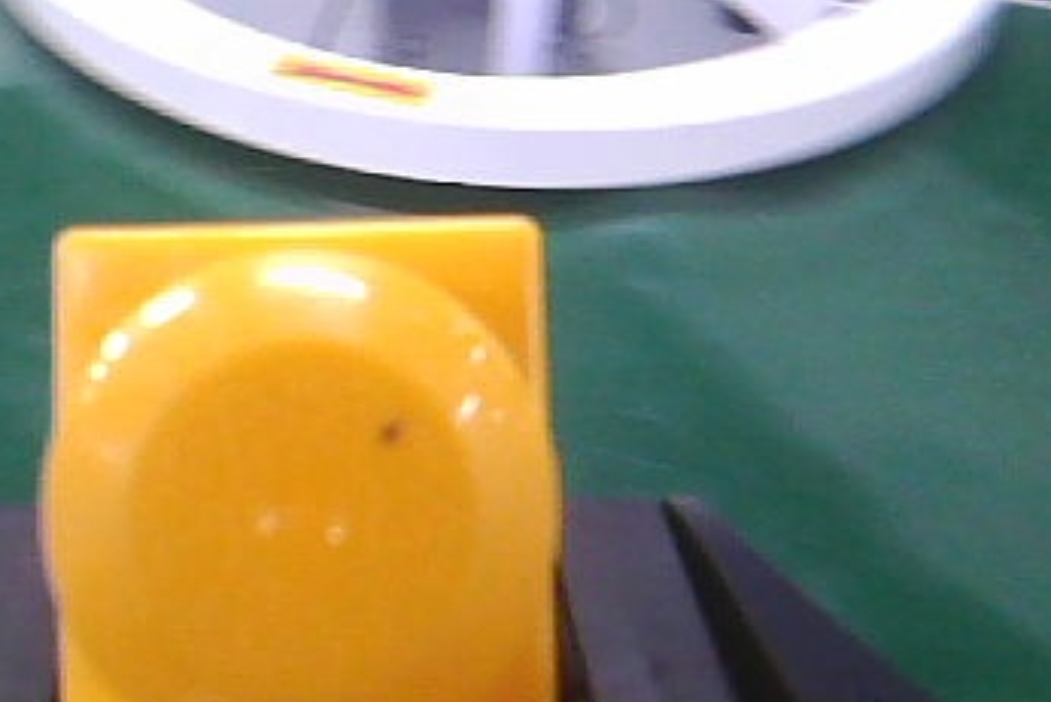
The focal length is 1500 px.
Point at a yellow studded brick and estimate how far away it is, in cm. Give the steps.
Pixel: (302, 539)
Opposite edges: (57, 608), (561, 604)
Apparent span = sqrt((561 - 57)^2 + (608 - 604)^2) = 504 px
Real span ≈ 3.3 cm
Distance from the camera = focal length * real span / apparent span = 1500 * 3.3 / 504 = 9.8 cm
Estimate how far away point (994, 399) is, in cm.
57.9
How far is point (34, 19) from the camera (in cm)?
75.9
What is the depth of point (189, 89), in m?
0.69
